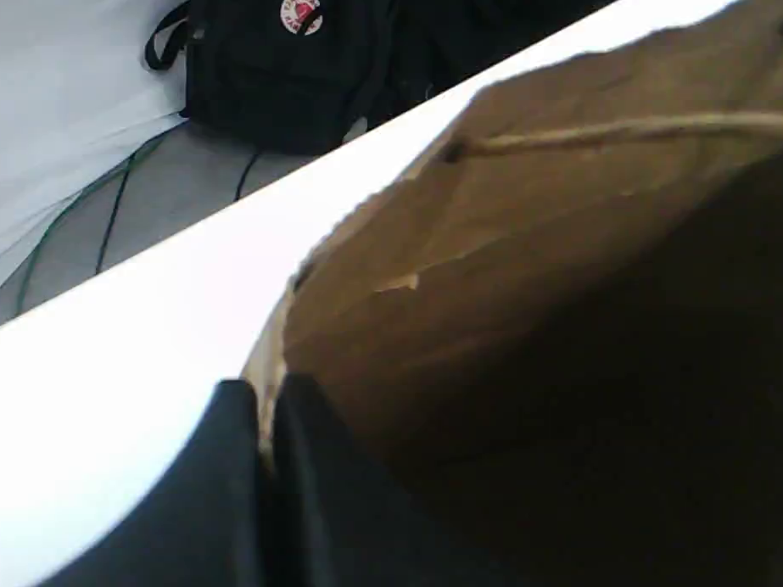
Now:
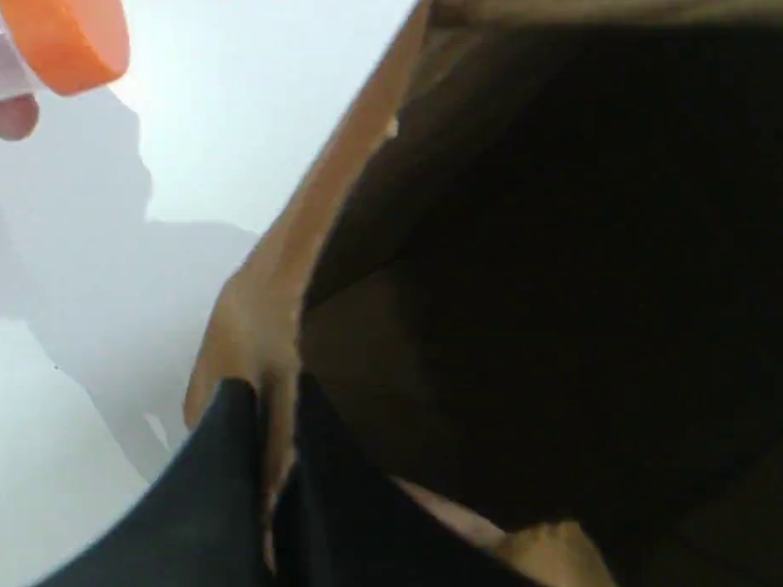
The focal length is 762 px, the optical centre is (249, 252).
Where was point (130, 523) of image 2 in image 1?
on the gripper
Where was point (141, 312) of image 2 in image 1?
out of view
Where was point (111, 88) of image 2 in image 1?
out of view
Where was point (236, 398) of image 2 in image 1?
on the gripper
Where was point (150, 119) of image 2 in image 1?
[7, 525]
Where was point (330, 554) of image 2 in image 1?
on the gripper
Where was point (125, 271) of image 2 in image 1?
out of view
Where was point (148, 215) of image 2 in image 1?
out of view
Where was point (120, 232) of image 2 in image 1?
out of view
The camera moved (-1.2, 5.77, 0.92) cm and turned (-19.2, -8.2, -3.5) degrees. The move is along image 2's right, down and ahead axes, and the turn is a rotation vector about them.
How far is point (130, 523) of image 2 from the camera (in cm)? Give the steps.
In image 1: it moves with the camera, so can't triangulate
Depth by eye ≈ 7.7 cm
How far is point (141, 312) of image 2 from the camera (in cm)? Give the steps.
In image 1: out of view, so can't triangulate
Depth by eye ≈ 34.7 cm
